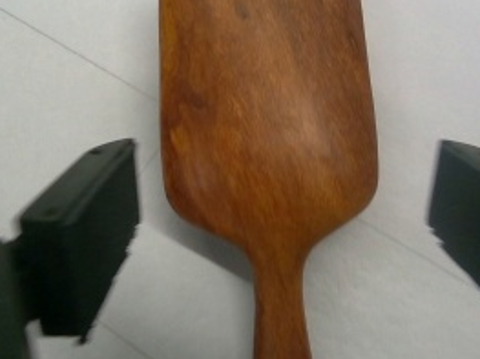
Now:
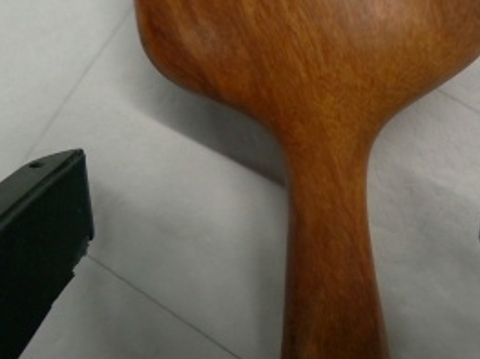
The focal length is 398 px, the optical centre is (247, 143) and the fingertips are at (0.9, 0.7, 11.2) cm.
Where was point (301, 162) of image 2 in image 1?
[262, 272]
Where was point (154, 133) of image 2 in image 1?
[165, 246]
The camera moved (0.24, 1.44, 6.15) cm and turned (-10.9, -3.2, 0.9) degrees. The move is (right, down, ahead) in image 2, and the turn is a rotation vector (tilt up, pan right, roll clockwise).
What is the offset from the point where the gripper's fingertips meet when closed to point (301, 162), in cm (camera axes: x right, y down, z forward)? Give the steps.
In image 1: (262, 272)
Lens distortion: small
With the camera's turn undone = (262, 272) rotated by (10.9, 3.2, -0.9) degrees = (285, 192)
Parallax in y = 192 - 162 = 30 px
Pixels from centre = 192 - 143 = 49 px
Depth = (focal length · move down - pixels from centre · move ahead) / parallax = (398 · 1.44 - 49 · 6.15) / 30 = (573.12 - 301.35) / 30 = 271.77 / 30 = 9.1 cm
Right of the camera = (x - centre x) · depth / focal length = (301 - 247) · 9.1 / 398 = 1.2 cm
Down from the camera = (y - centre y) · depth / focal length = (162 - 143) · 9.1 / 398 = 0.4 cm
From the fingertips = (right, down, depth) - fingertips = (1.2, 0.4, 9.1) - (0.9, 0.7, 11.2) = (0.3, -0.3, -2.1) cm
If I closed now, would that point be between the fingertips? yes
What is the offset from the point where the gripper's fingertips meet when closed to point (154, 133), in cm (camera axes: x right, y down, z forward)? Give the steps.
In image 1: (165, 246)
Lens distortion: small
With the camera's turn undone = (165, 246) rotated by (10.9, 3.2, -0.9) degrees = (191, 169)
Parallax in x = 191 - 154 = 37 px
Pixels from centre = 191 - 247 = -56 px
Depth = (focal length · move right - pixels from centre · move ahead) / parallax = (398 · 0.24 - (-56) · 6.15) / 37 = (95.52 - (-344.4)) / 37 = 439.92 / 37 = 11.9 cm
Right of the camera = (x - centre x) · depth / focal length = (154 - 247) · 11.9 / 398 = -2.8 cm
Down from the camera = (y - centre y) · depth / focal length = (133 - 143) · 11.9 / 398 = -0.3 cm
From the fingertips = (right, down, depth) - fingertips = (-2.8, -0.3, 11.9) - (0.9, 0.7, 11.2) = (-3.7, -1.0, 0.7) cm
If I closed now, would that point be between the fingertips? maybe
